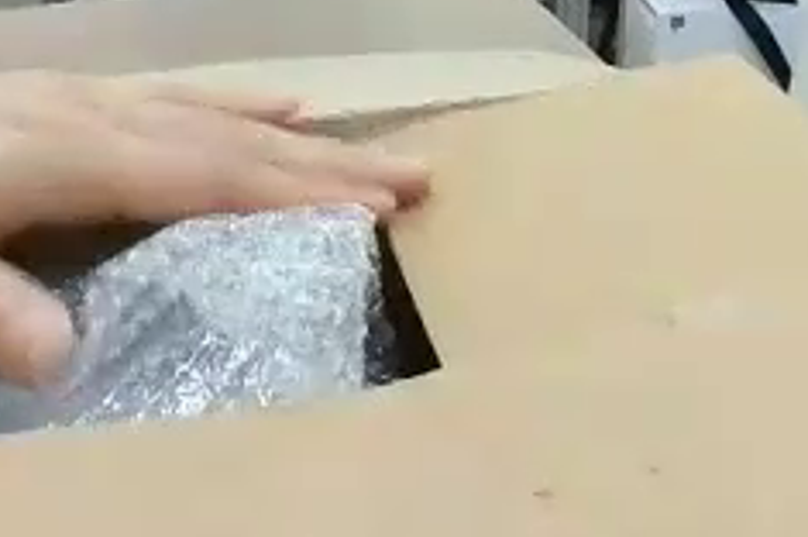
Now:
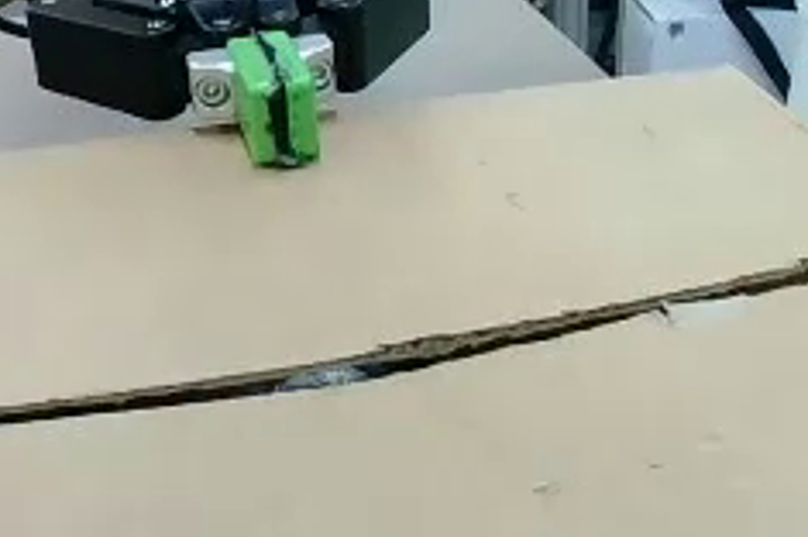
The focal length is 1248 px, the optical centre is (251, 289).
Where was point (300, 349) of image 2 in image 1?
moved
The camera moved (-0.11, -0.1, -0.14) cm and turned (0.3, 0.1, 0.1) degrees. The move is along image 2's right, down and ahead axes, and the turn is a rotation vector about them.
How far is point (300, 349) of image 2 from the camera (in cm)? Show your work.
Same point in image 1: it moved, so can't triangulate
Estimated depth ≈ 23.8 cm
